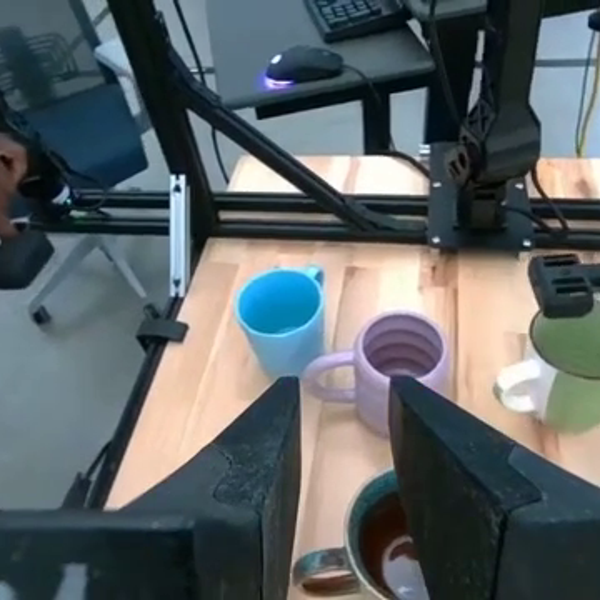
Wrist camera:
Operator: Give the lateral move that would center the gripper on the green mug seen at (x=567, y=384). I need it in centimeters. Round it.
Robot: 21 to the right
Operator: How far from the tips of my gripper is the lilac mug seen at (x=400, y=344)? I need it in centimeters. Round it. Just the number.
Robot: 41
Operator: Measured only along the gripper's pointing direction, how far away from the fingertips is the green mug seen at (x=567, y=384)? I need it in centimeters. Round it. Just the number.
Robot: 30
